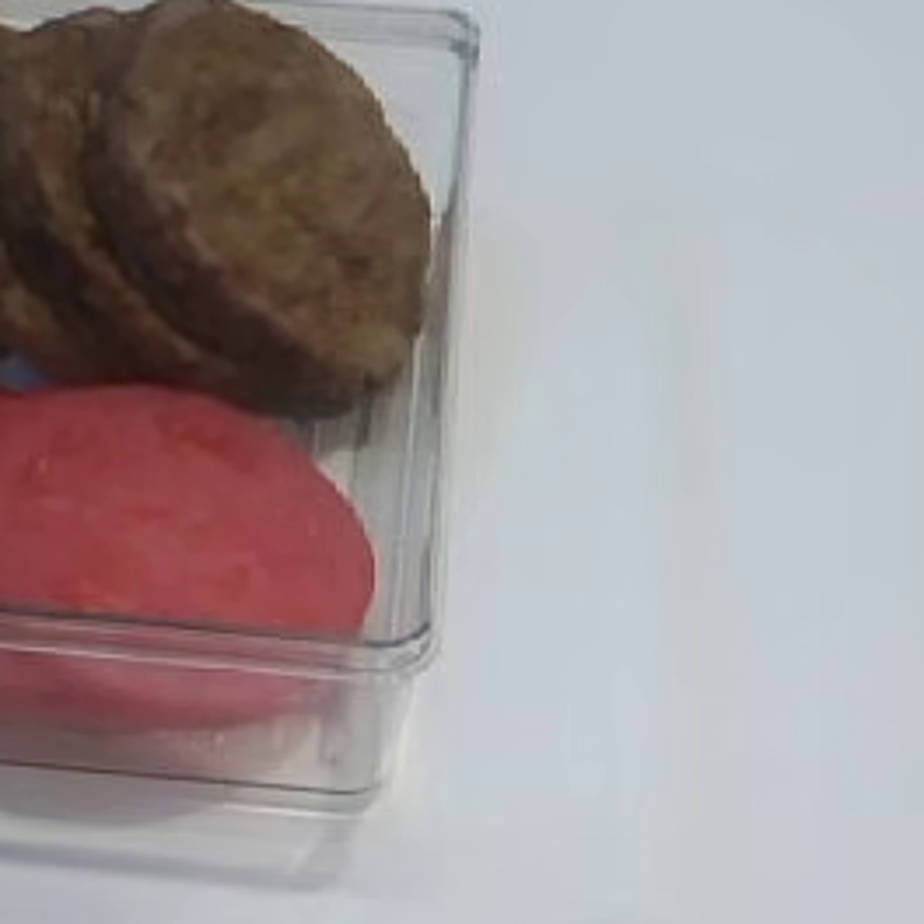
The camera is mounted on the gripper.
Prompt: Trimming the image from the bottom edge upward, which of the red tomato disc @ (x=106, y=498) or the brown patty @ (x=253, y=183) stays visible longer?
Response: the brown patty

Prompt: If the red tomato disc had to be moved to sit on the centre marker, should it go right or left?
Response: right

Prompt: If you walked around to the far side and faced the camera, would the brown patty be on your left or right relative to the red tomato disc?
Response: left

Prompt: The brown patty would vanish from the frame earliest under a pan in which direction, right or left?
Response: right

